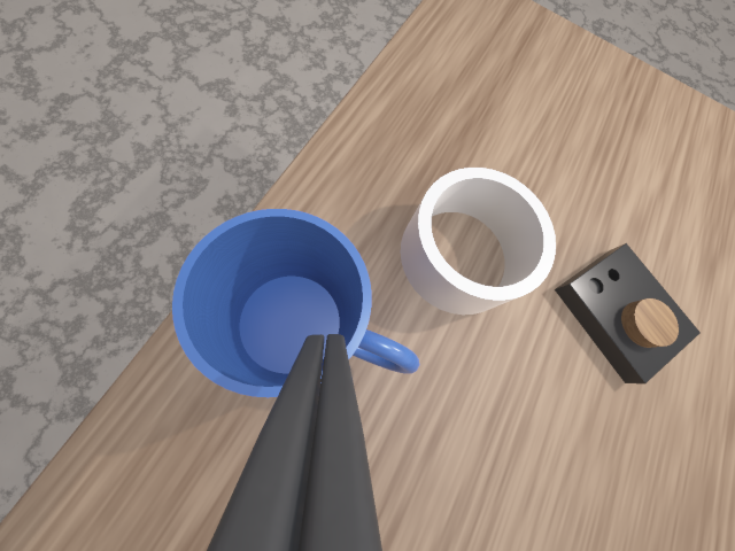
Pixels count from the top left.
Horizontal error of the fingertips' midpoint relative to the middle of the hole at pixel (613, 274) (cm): 22.5
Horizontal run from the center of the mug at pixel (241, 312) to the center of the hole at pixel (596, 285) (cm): 22.4
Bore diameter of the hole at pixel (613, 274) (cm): 1.0
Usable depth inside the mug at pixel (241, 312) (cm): 7.8
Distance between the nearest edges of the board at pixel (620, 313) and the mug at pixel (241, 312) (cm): 14.2
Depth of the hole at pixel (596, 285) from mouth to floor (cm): 0.4
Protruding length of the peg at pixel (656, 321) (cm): 1.1
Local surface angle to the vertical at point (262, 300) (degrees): 90
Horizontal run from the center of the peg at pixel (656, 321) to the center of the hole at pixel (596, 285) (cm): 4.2
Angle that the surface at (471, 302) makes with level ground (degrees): 90
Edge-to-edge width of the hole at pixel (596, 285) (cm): 1.2
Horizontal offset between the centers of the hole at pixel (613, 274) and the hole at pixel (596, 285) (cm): 1.9
